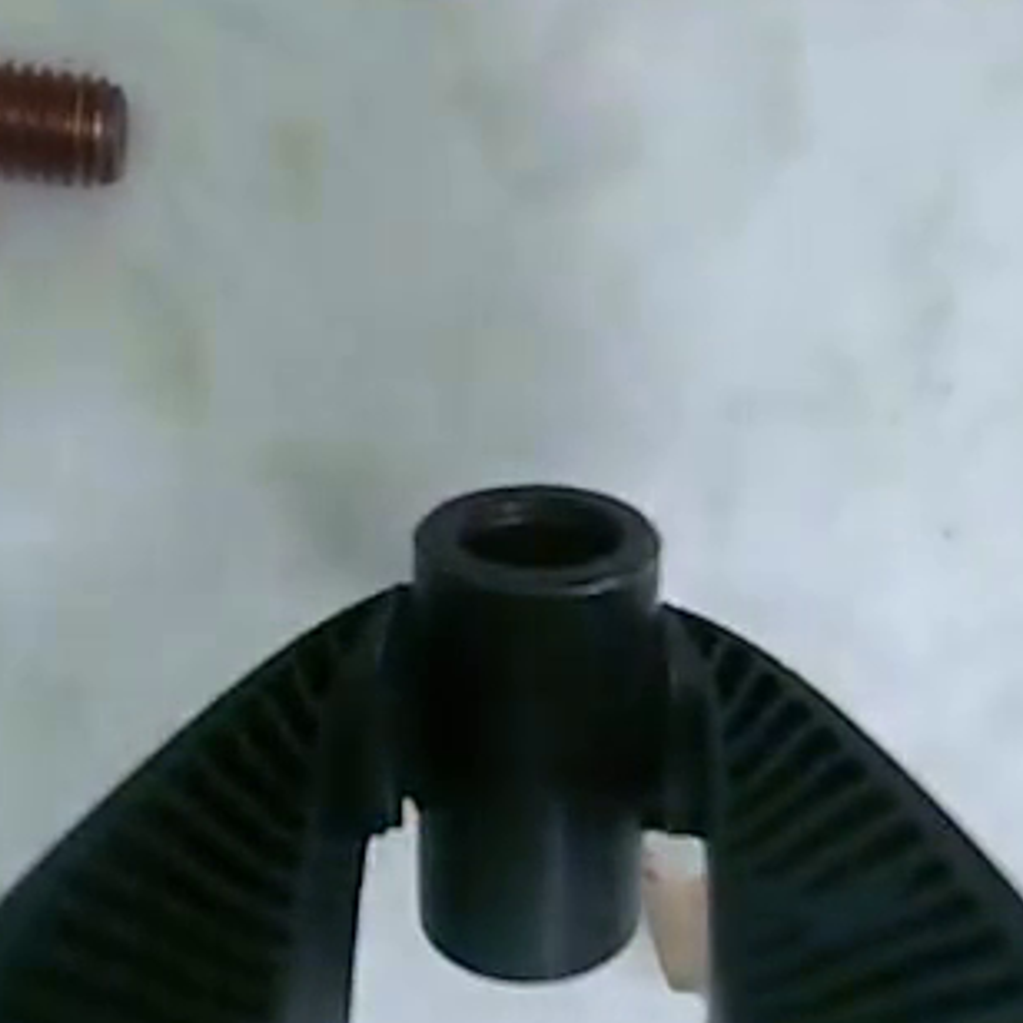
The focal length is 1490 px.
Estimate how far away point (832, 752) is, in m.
0.11
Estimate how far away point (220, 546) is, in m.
0.15
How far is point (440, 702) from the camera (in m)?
0.12
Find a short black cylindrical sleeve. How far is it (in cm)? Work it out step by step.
Pixel: (533, 755)
Edges: (538, 489), (538, 978)
Size in pixels = 978 − 489 = 489 px
Actual size ≈ 4.2 cm
Distance from the camera = focal length × actual size ÷ size in pixels = 1490 × 4.2 ÷ 489 = 12.8 cm
